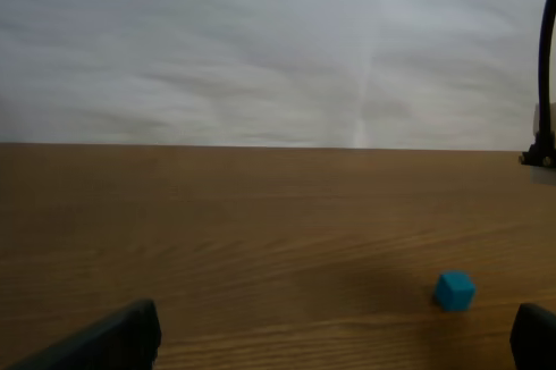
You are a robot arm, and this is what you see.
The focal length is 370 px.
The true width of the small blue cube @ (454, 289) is 4 centimeters.
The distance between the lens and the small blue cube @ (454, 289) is 35 centimeters.
